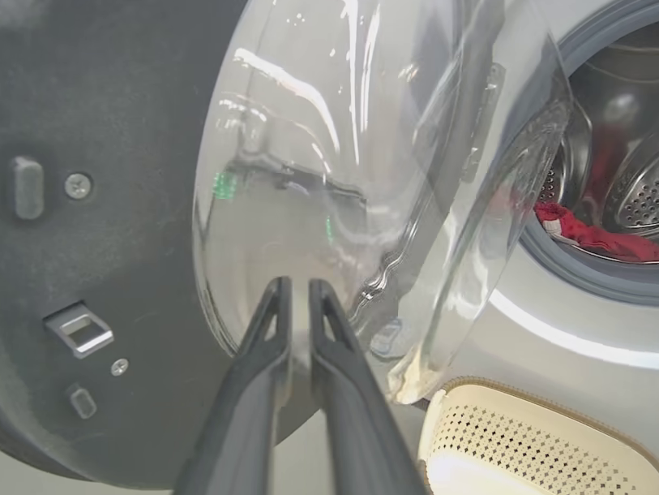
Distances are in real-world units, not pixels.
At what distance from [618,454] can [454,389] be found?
0.686ft

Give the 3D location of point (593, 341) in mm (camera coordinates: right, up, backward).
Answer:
(324, -115, -491)

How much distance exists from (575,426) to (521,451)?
82 millimetres

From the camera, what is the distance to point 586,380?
50.0 centimetres

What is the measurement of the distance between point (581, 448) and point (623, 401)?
3.16 inches

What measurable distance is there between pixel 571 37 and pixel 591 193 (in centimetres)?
44.8

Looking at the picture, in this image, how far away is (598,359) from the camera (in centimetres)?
48.1

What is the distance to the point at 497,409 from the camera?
535 mm

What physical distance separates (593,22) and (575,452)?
503 millimetres

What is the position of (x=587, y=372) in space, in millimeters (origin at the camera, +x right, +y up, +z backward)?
(319, -155, -495)

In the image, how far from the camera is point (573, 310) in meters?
0.489

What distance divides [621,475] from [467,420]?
18.7cm

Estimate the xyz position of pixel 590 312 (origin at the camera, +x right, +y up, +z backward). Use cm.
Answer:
(31.3, -7.8, -48.2)

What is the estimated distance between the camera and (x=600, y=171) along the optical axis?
2.364 ft

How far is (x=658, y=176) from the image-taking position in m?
0.668

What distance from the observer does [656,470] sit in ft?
1.492

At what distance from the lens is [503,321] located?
0.513 metres

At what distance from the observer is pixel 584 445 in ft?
1.658
